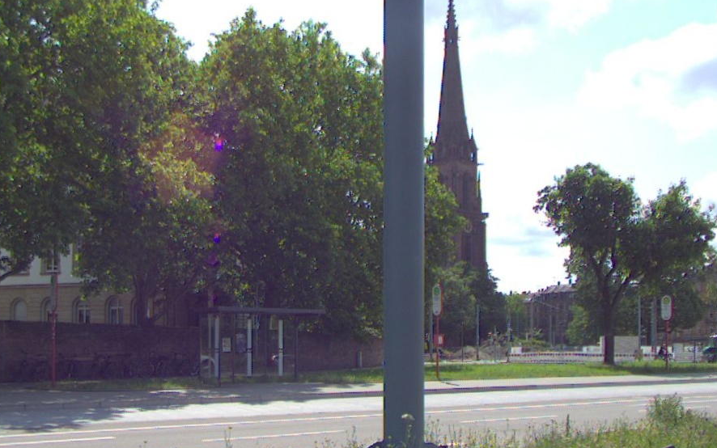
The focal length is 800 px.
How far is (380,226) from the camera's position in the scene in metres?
6.58

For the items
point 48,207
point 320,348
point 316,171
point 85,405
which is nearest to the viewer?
point 85,405

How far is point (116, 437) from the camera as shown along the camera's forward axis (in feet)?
40.3

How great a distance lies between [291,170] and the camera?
38062 millimetres

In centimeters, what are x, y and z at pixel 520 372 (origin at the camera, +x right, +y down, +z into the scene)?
(632, 573, 3289)

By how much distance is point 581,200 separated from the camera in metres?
48.0

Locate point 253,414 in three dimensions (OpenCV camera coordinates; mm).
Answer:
(-2285, 4010, 17197)

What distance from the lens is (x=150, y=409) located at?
18.4m

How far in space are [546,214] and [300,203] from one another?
55.5 ft

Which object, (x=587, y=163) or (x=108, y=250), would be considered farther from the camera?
(x=587, y=163)

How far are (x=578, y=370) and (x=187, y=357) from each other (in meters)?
17.1

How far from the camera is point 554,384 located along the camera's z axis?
29238 millimetres

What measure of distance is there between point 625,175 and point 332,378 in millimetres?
26286

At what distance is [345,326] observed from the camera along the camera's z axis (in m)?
56.7

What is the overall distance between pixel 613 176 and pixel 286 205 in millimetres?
19437

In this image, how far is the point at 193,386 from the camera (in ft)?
74.2

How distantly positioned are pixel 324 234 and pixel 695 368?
58.6ft

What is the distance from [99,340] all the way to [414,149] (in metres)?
27.9

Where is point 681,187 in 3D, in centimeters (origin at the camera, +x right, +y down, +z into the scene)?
(1692, -164, 4713)

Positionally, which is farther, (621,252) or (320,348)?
(320,348)

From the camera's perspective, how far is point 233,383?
24.1 m

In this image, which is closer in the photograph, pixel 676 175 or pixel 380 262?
pixel 380 262

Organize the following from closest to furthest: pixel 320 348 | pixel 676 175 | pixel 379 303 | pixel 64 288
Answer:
1. pixel 379 303
2. pixel 676 175
3. pixel 320 348
4. pixel 64 288
